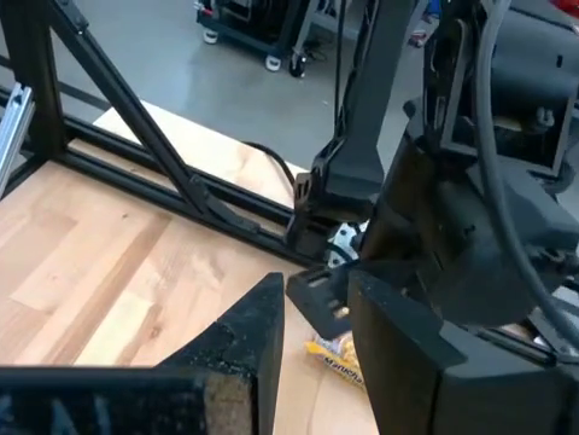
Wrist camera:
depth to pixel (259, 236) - 19.7 in.
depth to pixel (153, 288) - 17.0 in.
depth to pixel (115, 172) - 19.7 in.
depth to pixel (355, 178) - 16.7 in.
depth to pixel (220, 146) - 24.1 in.
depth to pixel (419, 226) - 9.1 in.
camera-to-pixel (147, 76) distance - 81.5 in.
